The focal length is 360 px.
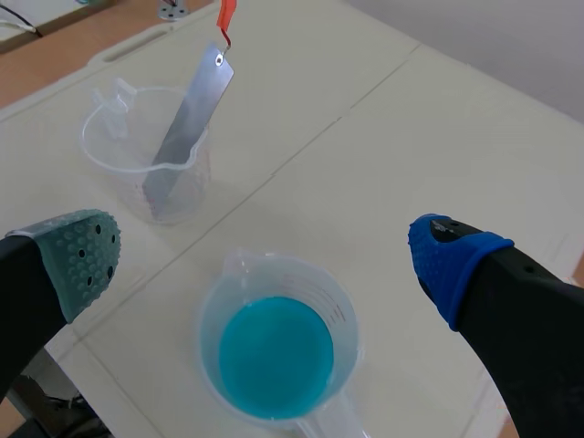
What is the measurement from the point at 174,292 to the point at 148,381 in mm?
70

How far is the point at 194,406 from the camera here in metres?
0.26

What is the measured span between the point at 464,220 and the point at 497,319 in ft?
0.99

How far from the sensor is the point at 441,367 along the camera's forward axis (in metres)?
0.28

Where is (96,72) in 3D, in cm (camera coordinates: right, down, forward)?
(-23.9, -17.2, 41.9)

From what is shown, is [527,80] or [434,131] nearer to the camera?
[434,131]

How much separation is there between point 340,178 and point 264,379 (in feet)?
0.68

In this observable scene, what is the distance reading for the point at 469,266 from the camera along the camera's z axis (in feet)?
0.28

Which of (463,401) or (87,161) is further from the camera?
(87,161)

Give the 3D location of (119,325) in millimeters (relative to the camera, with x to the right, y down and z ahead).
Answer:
(-141, 86, 281)

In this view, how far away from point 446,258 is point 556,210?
1.166 ft

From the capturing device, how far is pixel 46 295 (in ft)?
0.27

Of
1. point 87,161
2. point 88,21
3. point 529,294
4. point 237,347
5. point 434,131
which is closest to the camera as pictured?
point 529,294

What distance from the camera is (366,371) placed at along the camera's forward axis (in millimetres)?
278

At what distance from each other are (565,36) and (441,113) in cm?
24.9

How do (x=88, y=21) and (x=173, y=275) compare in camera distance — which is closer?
(x=173, y=275)

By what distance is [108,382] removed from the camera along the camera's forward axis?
25.9cm

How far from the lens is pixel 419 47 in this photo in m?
0.49

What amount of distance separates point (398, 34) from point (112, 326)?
503 mm

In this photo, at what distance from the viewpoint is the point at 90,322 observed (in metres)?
0.28

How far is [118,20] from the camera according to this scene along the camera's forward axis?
2.738 feet

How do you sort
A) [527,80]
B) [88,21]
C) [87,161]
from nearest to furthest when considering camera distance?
[87,161]
[527,80]
[88,21]

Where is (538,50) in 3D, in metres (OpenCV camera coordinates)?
(0.360, -0.248, 0.524)
